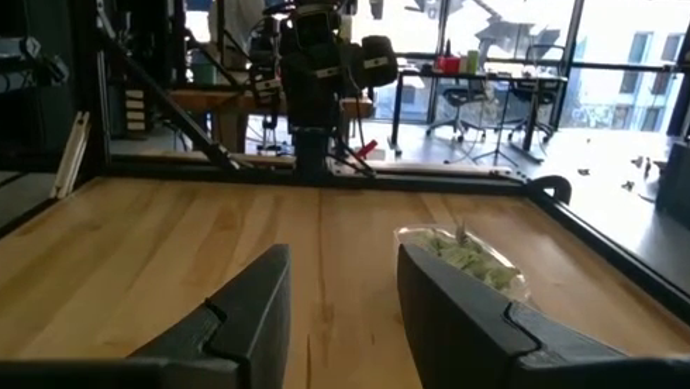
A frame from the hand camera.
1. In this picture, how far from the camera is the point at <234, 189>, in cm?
73.1 cm
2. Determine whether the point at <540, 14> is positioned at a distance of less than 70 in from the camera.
no
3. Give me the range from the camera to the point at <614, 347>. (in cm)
40.8 cm
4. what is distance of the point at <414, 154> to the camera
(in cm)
380.7 cm
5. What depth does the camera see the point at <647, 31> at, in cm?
434.1 cm
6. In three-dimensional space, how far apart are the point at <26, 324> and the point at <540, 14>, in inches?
188.1 in
